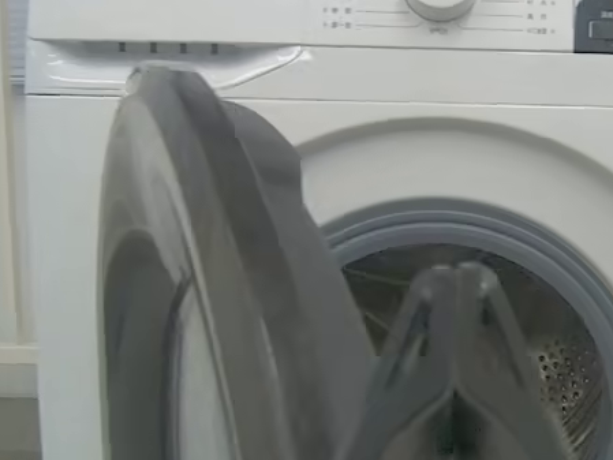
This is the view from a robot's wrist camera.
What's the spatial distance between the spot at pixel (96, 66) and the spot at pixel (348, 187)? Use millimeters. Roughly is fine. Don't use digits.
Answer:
one hundred ninety millimetres
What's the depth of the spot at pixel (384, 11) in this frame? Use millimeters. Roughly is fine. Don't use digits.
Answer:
four hundred forty-three millimetres
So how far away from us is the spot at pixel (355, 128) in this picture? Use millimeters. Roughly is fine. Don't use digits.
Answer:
four hundred fifty-four millimetres
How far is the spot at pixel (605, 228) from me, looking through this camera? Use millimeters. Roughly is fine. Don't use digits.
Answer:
four hundred forty-four millimetres
